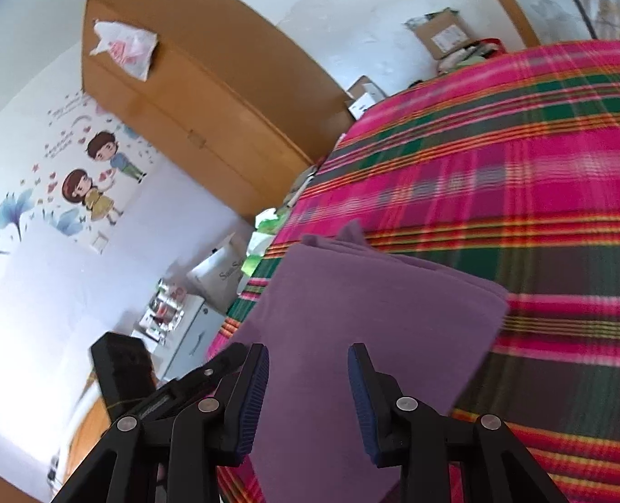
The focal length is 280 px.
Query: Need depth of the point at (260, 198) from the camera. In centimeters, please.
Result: 149.4 cm.
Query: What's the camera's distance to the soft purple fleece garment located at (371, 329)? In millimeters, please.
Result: About 192 mm from the camera.
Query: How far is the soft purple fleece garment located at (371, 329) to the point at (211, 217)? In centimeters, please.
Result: Approximately 166.3 cm.
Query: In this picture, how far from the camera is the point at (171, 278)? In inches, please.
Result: 59.0 in or so.
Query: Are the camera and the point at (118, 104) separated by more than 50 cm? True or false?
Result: True
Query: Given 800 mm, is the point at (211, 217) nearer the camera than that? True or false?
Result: False
